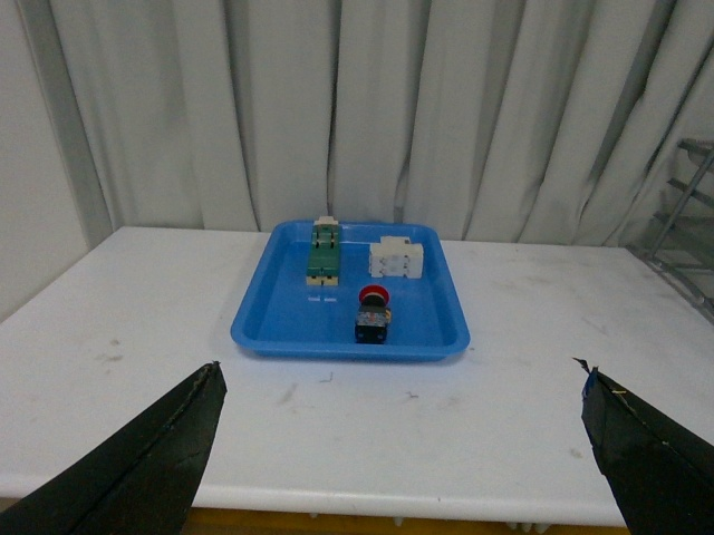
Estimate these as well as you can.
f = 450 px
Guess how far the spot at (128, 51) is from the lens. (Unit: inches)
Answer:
23
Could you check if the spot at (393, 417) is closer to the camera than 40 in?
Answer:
Yep
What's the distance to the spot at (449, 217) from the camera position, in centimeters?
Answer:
72
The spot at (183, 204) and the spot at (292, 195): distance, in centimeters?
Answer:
18
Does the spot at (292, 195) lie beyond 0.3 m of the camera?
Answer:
Yep
